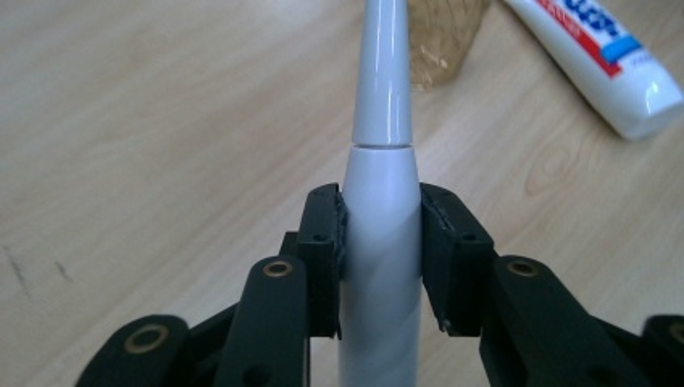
Where along the depth axis is the toothbrush seen at (383, 242), counting from the camera? Report lengths in centimeters.
Answer:
8.6 centimetres
Tell which is farther away: the spot at pixel (118, 118) or the spot at pixel (50, 329).
Answer:
the spot at pixel (118, 118)
Looking at this photo, what's the depth of the spot at pixel (133, 166)? Report lengths in centimeters.
Answer:
23.7 centimetres
Which is the closer of the two, the spot at pixel (199, 91) or the spot at pixel (116, 281)?
Answer:
the spot at pixel (116, 281)
Is the camera more than 50 centimetres away from the spot at pixel (589, 152)? Yes or no?
Answer:
no
From where this photo was taken, how far away is the spot at pixel (299, 191)? Report lengths in centimeters.
Answer:
22.7 centimetres
Determine the distance from the spot at pixel (116, 281) to the spot at pixel (589, 152). Report lengths in centimeters.
Answer:
31.2 centimetres
